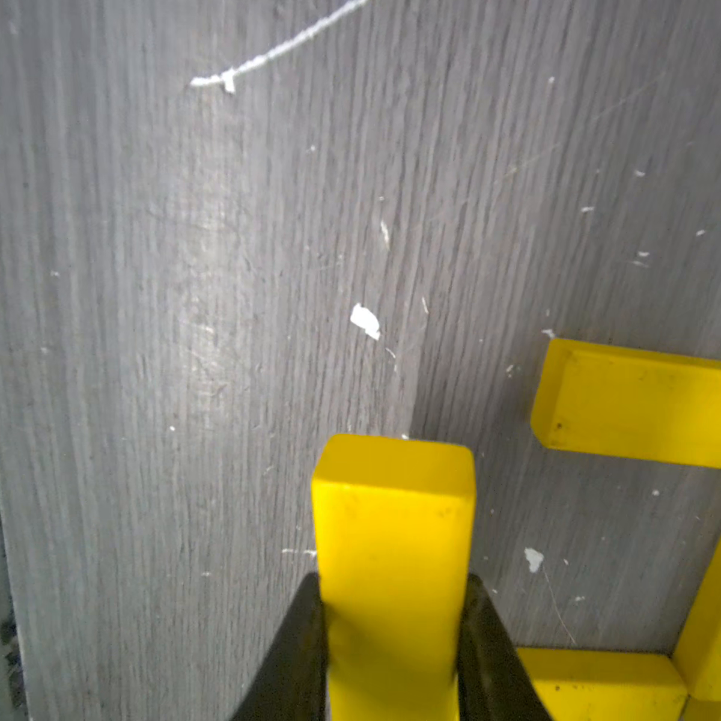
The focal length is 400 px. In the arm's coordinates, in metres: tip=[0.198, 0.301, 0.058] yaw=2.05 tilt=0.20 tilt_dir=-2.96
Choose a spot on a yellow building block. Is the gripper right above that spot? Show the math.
Yellow building block: pixel (620, 401)
Going straight down, the gripper lands at: (414, 592)
Gap right in the image ≈ 0.060 m
Gap up in the image ≈ 0.034 m
Image right, in the arm's axes = (cos(yaw), sin(yaw)) = (cos(2.05), sin(2.05)) = (-0.461, 0.887)
Image up, in the arm's axes = (-sin(yaw), cos(yaw)) = (-0.887, -0.461)
Move = gap right × image right + gap up × image up = 0.060 × (-0.461, 0.887) + 0.034 × (-0.887, -0.461) = (-0.058, 0.038) m
New position = tip + move = (0.198, 0.301) + (-0.058, 0.038) = (0.140, 0.339) m
Length of the move = √((-0.058)² + 0.038²) = 0.069 m
Lined up (within 0.02 m)? 0.069 ≥ 0.02, so no
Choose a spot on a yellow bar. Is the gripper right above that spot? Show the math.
Yellow bar: pixel (392, 491)
Going straight down, the gripper lands at: (414, 592)
Gap right in the image ≈ -0.005 m
Gap up in the image ≈ 0.038 m
Image right, in the arm's axes = (cos(yaw), sin(yaw)) = (cos(2.05), sin(2.05)) = (-0.461, 0.887)
Image up, in the arm's axes = (-sin(yaw), cos(yaw)) = (-0.887, -0.461)
Move = gap right × image right + gap up × image up = -0.005 × (-0.461, 0.887) + 0.038 × (-0.887, -0.461) = (-0.031, -0.022) m
New position = tip + move = (0.198, 0.301) + (-0.031, -0.022) = (0.167, 0.279) m
Length of the move = √((-0.031)² + (-0.022)²) = 0.038 m
Lined up (within 0.02 m)? 0.038 ≥ 0.02, so no
